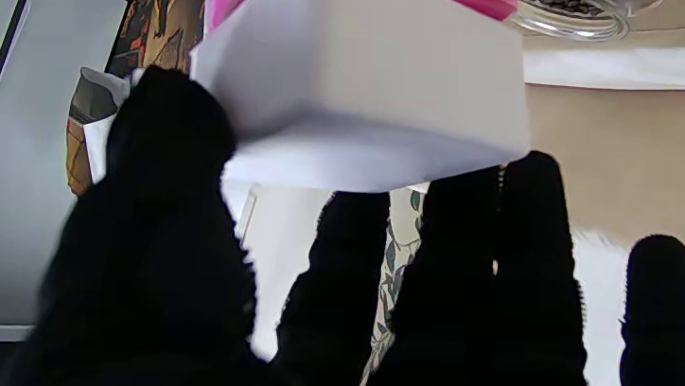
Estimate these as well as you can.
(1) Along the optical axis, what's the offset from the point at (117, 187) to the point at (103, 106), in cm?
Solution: Approximately 216.4 centimetres
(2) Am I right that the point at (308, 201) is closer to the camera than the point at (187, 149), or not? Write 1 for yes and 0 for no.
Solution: 0
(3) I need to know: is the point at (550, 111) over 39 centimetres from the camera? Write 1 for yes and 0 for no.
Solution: 1
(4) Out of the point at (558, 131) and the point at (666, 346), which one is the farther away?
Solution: The point at (558, 131)
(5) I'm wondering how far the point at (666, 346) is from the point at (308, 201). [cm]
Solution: Approximately 105.1 centimetres
